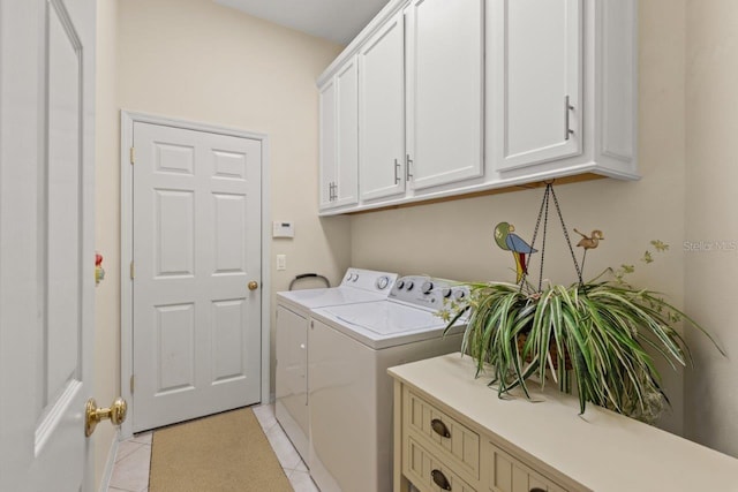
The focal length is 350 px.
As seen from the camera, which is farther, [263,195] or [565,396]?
[263,195]

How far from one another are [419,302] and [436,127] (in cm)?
90

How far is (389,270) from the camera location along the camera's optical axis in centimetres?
248

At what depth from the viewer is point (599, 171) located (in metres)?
1.07

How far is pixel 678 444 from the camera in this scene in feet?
2.55

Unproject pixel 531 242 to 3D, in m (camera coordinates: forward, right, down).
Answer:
(1.52, 0.71, -0.02)

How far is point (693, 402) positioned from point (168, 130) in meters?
2.89

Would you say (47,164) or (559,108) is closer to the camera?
(47,164)

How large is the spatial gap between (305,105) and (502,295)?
2298mm

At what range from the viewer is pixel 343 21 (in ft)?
8.55

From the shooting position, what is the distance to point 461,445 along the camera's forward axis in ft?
3.01

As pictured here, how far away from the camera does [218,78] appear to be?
2.45m

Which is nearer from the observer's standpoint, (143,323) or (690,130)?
(690,130)

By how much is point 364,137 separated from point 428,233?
0.72 meters

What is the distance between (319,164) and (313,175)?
11 cm

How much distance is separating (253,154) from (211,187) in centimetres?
39

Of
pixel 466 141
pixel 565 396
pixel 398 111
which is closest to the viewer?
pixel 565 396

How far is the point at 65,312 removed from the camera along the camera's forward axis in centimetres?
57

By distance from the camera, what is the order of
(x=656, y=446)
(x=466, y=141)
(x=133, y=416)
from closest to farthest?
1. (x=656, y=446)
2. (x=466, y=141)
3. (x=133, y=416)

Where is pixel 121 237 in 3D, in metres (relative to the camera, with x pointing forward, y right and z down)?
(2.15, -1.54, -0.05)

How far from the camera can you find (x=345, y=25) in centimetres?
267

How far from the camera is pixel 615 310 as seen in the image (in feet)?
3.18

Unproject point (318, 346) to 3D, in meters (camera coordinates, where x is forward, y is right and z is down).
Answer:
(1.68, -0.24, 0.49)
